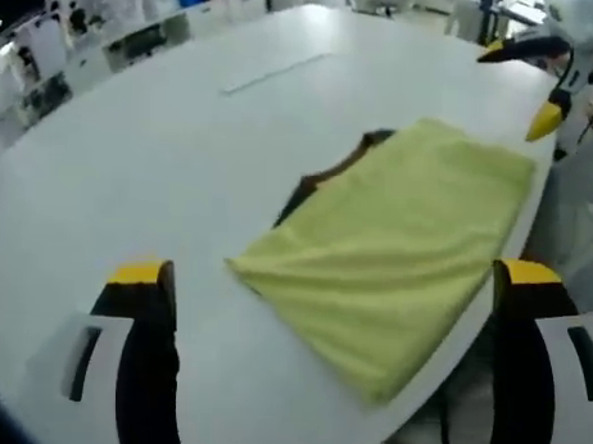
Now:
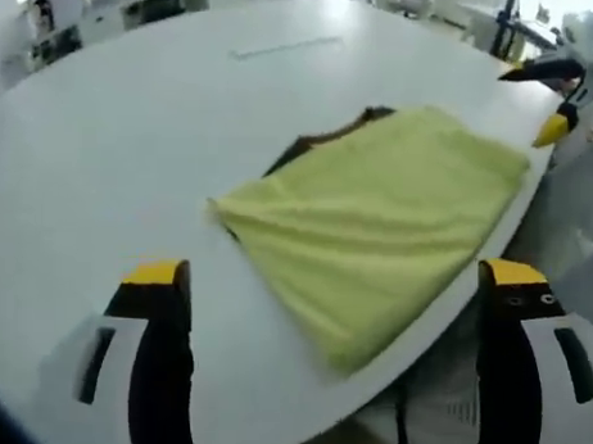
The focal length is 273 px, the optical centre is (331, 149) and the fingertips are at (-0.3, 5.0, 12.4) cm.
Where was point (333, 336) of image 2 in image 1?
[367, 375]
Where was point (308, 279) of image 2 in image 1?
[335, 325]
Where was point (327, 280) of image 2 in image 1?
[354, 324]
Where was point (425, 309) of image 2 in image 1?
[447, 335]
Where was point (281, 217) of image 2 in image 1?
[299, 268]
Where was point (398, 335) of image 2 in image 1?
[424, 363]
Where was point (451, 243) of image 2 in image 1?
[466, 265]
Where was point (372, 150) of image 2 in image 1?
[377, 180]
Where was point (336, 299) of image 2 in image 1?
[365, 341]
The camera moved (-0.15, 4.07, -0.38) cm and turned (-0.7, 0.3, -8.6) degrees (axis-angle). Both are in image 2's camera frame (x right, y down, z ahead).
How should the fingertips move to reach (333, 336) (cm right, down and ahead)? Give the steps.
Match in image 1: (367, 375)
Lens distortion: too large to triangulate
Depth ≈ 16.8 cm
Right of the camera ≈ 0.2 cm
Down from the camera ≈ 13.9 cm
Offset = (right, down, depth) - fingertips = (0.2, 13.9, 16.8) - (-0.3, 5.0, 12.4) = (0.5, 8.9, 4.4) cm
Is that point where the fingertips would close? no
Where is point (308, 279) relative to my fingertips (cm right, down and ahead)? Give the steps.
Match in image 1: (335, 325)
Lens distortion: too large to triangulate
Depth ≈ 20.2 cm
Right of the camera ≈ -1.9 cm
Down from the camera ≈ 10.5 cm
Offset = (right, down, depth) - fingertips = (-1.9, 10.5, 20.2) - (-0.3, 5.0, 12.4) = (-1.6, 5.5, 7.8) cm
Is that point where the fingertips would close? no
